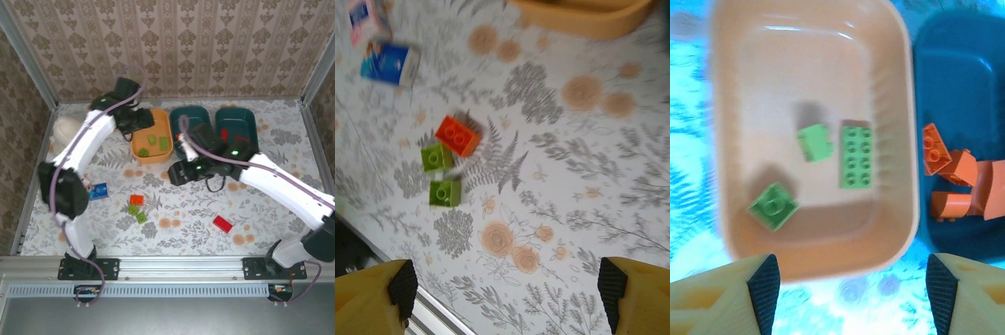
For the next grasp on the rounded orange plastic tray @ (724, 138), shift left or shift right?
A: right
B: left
B
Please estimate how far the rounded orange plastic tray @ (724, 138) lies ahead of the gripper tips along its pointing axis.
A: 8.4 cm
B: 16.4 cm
B
